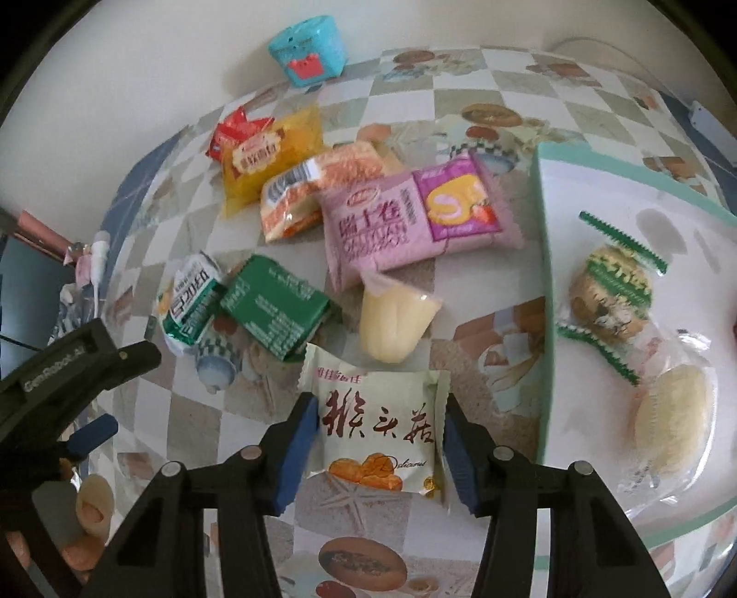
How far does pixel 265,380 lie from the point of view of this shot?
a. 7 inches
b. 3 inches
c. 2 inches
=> a.
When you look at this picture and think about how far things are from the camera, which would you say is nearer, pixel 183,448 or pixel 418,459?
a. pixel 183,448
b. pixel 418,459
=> b.
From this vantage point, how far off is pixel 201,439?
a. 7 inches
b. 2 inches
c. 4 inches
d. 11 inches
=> a.
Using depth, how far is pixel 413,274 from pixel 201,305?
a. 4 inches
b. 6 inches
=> b.
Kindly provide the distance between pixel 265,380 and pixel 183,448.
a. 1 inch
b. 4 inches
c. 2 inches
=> b.
